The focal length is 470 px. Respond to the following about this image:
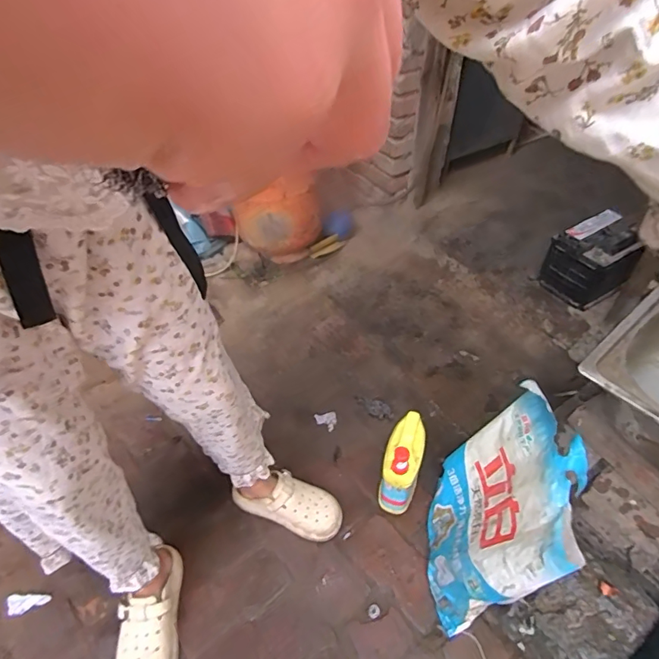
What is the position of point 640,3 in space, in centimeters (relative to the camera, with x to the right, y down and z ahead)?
(14.8, -15.5, 22.3)

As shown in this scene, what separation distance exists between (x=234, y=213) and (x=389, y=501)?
1069mm

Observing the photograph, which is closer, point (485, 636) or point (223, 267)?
point (485, 636)

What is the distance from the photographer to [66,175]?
21.5cm

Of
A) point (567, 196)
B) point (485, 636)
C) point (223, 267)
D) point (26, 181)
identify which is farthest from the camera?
point (567, 196)

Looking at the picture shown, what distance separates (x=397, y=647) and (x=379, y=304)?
95.6 centimetres

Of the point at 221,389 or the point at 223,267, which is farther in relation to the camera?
the point at 223,267

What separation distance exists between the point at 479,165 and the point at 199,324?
1.84m

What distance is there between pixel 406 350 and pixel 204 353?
835 mm

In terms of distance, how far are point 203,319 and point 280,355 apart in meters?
0.76

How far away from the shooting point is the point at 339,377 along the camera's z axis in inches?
51.42

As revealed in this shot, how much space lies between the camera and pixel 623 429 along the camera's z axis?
0.80 meters

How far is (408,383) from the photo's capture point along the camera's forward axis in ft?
4.26

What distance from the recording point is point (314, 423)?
1.21m

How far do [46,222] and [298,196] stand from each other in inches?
51.52

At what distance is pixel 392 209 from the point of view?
1.78m

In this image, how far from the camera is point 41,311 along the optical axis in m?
0.45

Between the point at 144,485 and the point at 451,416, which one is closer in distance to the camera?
the point at 144,485

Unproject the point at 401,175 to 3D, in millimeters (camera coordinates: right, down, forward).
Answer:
(257, -549, 1662)

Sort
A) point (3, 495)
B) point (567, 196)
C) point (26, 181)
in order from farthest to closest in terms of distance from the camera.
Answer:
point (567, 196)
point (3, 495)
point (26, 181)

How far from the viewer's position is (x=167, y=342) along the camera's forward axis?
1.998 ft

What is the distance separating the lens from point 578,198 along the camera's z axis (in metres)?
1.76

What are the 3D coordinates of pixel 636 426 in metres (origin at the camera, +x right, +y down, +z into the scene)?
(0.496, 0.157, 0.756)
